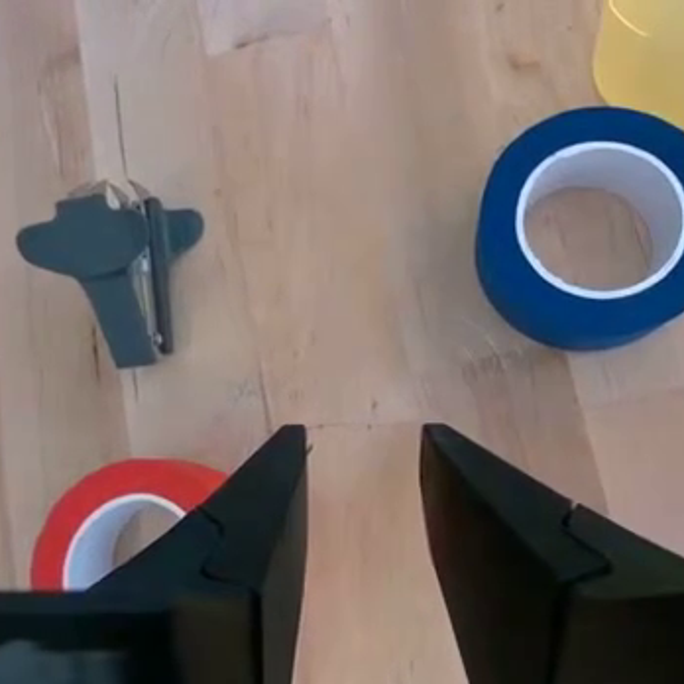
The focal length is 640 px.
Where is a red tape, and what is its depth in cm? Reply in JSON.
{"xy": [113, 523], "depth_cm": 18.0}
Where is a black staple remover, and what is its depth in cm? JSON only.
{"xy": [116, 260], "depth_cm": 17.2}
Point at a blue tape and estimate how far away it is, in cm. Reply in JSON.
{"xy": [604, 228], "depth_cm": 18.4}
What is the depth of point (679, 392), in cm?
17.3
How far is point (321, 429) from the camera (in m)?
0.190
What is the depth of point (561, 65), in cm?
19.5
